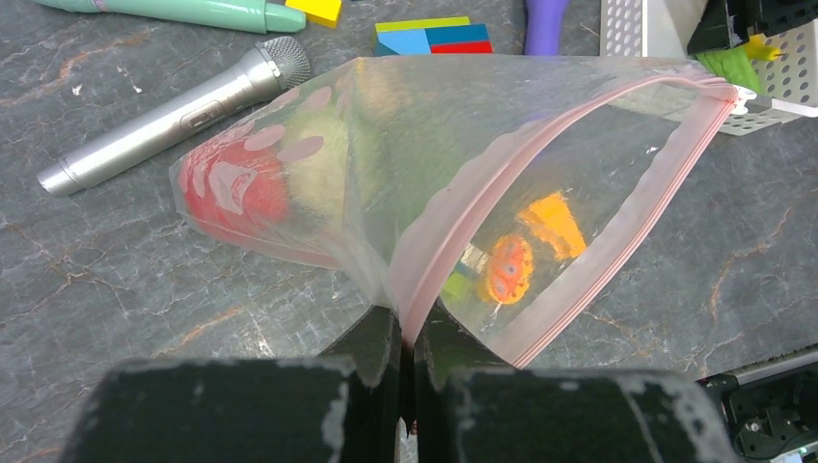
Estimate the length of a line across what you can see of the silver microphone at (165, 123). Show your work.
Physical span ≈ 23.1 cm
Edges: (45, 188), (303, 50)
Apparent span = √((303 - 45)² + (188 - 50)²) = 293 px
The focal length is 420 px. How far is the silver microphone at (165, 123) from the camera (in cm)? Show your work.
Distance from the camera = focal length · physical span / apparent span = 420 · 23.1 / 293 = 33.1 cm
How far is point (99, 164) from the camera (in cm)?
33.2
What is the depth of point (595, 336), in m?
0.413
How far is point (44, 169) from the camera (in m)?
0.324
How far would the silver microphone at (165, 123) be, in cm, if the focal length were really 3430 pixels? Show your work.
Distance from the camera = focal length · physical span / apparent span = 3430 · 23.1 / 293 = 270.4 cm
